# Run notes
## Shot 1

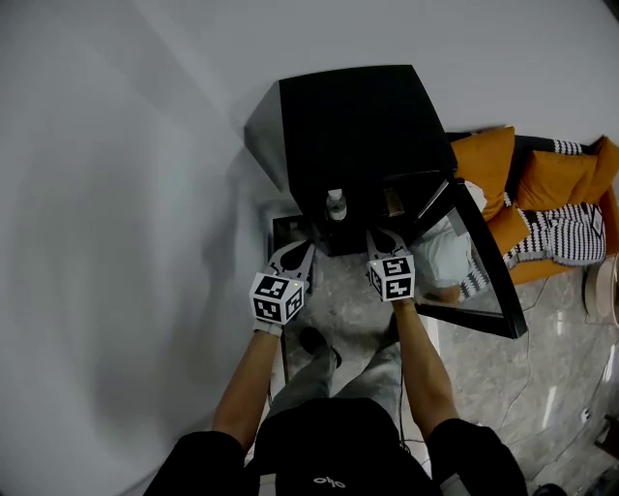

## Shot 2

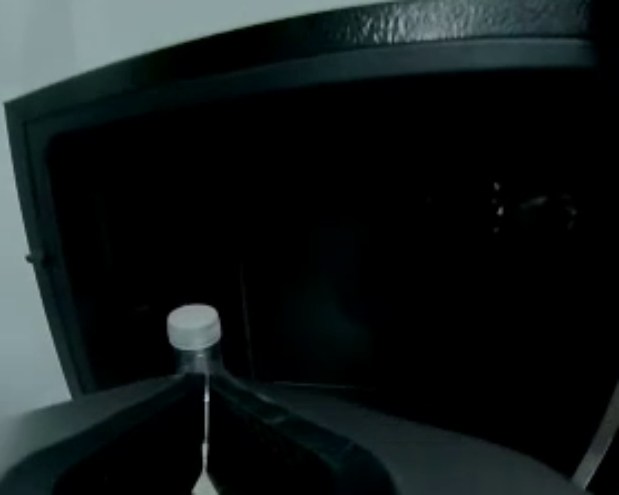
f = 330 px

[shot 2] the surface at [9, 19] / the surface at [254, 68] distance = 64.3 cm.
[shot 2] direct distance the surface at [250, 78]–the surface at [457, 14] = 9.3 cm.
